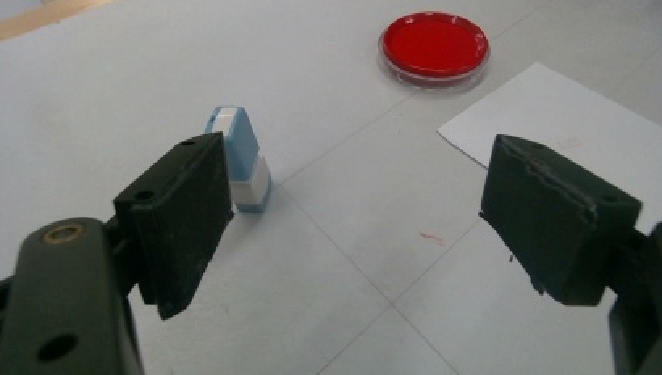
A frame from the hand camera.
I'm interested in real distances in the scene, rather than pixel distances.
The direct distance between the spot at pixel (79,235) and the spot at pixel (373,94) works out to 21.0 centimeters.
In the comparison between the spot at pixel (427,188) and the spot at pixel (299,293), the closer to the camera is the spot at pixel (299,293).
The actual distance between the spot at pixel (388,210) and the spot at pixel (299,293) is close to 6.5 centimeters.
